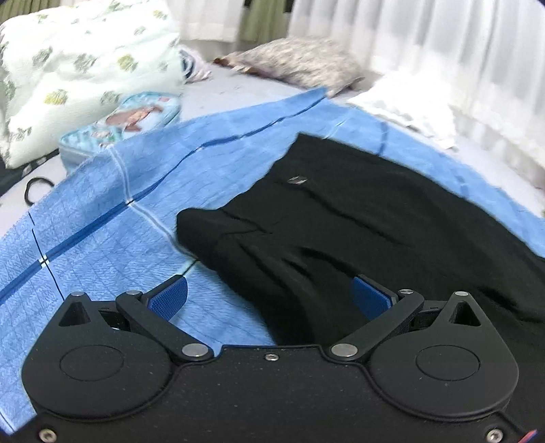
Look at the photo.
Query: dist the printed blue bag near (119, 126) to the flowered white quilt near (78, 61)? [meters] Just the number.
Result: 0.210
Query: distance from camera to the printed blue bag near (119, 126)? [meters] Just the number.
Result: 0.255
Query: which is deeper the small metal button near (297, 180) or the spot at pixel (286, 18)
Result: spot at pixel (286, 18)
Query: The small metal button near (297, 180) to the blue checked bedspread near (102, 232), how far? [meters] Just the number.
Result: 0.218
Query: Which is farther away in this picture, the flowered white quilt near (78, 61) or the blue checked bedspread near (102, 232)?
Result: flowered white quilt
Query: Between the spot at pixel (371, 215) and the spot at pixel (87, 161), which is at greater depth?
Result: spot at pixel (371, 215)
Query: Check which of the spot at pixel (363, 262) and the spot at pixel (180, 126) is farther from the camera.
Result: spot at pixel (180, 126)
Query: Let me know whether the spot at pixel (355, 26) is farther from the camera than 3 m.
Result: No.
